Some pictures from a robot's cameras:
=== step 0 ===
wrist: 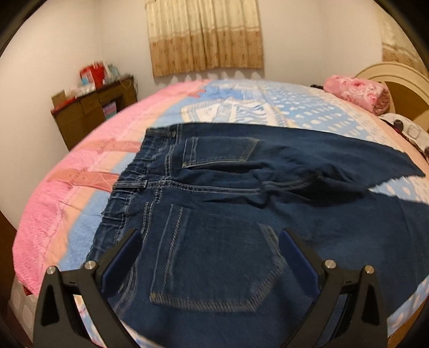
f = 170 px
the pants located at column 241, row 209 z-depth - 7.8 in
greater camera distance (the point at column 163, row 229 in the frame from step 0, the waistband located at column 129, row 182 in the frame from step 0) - the waistband located at column 129, row 182 in the frame from step 0
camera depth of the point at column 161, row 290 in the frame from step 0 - 5.2 in
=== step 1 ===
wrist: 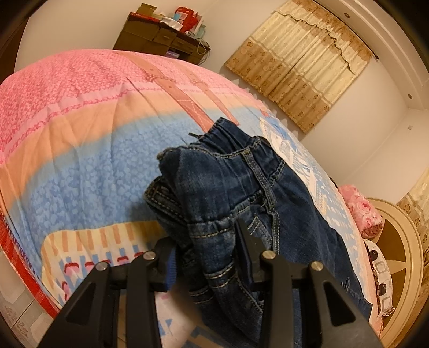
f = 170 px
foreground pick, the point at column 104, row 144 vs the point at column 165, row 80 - the point at column 104, row 144
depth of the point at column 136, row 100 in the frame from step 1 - 6.3 in
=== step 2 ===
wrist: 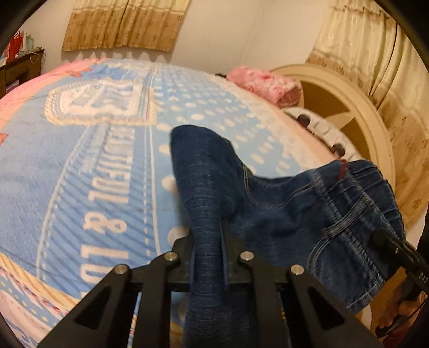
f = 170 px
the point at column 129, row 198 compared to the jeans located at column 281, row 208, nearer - the point at column 129, row 198
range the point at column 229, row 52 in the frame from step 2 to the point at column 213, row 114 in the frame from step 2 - 83.7 in
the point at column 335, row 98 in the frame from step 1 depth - 59.0 in
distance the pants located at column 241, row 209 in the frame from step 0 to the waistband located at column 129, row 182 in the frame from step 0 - 6.9 in
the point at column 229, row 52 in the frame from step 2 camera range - 68.5 in
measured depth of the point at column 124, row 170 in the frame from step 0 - 10.5 in
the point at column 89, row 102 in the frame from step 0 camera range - 48.7 in
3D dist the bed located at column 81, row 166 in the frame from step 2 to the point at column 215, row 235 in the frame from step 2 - 7.6 in
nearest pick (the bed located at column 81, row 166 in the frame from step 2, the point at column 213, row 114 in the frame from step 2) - the bed located at column 81, row 166 in the frame from step 2
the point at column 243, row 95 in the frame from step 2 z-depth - 31.8 in
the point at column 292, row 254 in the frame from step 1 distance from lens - 5.3 in
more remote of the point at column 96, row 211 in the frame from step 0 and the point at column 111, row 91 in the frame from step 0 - the point at column 111, row 91 in the frame from step 0
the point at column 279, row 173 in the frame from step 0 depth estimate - 8.6 in
